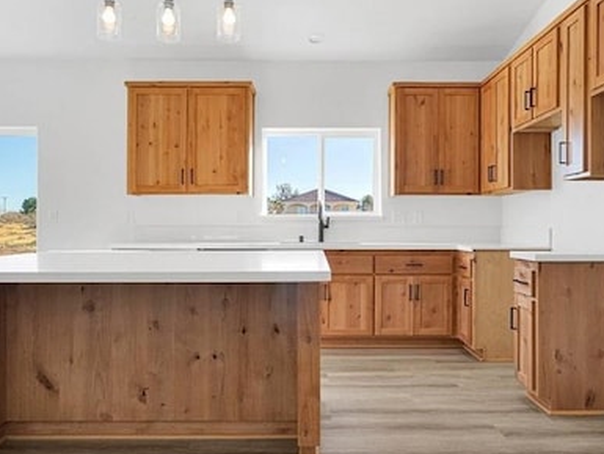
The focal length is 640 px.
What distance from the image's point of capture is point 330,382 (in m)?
3.99

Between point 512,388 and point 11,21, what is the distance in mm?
4814

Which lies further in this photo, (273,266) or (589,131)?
(589,131)

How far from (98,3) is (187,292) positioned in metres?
3.32

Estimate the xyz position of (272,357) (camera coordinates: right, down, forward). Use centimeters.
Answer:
(-13, 58, 283)

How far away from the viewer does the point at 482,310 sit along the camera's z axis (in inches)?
180

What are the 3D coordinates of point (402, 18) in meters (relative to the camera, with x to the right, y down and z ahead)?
(0.82, -1.69, 5.21)

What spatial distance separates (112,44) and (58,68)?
1.99 ft

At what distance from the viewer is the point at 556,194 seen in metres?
4.53

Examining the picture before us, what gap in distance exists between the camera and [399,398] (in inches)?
141

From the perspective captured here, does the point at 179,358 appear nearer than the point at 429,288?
Yes

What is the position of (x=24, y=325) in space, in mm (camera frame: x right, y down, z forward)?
(-1231, 442, 2886)

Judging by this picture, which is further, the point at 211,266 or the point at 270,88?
the point at 270,88

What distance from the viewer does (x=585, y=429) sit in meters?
2.96

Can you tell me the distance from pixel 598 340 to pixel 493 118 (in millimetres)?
2286

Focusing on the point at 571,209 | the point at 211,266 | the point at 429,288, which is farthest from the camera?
the point at 429,288

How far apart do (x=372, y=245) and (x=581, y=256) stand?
2.11 m

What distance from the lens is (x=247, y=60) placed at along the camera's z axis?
587 cm

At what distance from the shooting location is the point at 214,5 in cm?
515

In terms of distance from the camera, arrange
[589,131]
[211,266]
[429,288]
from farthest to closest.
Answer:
[429,288], [589,131], [211,266]

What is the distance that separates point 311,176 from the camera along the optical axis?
5982 millimetres

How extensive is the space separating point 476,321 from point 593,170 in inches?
65.0

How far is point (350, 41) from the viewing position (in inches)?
218
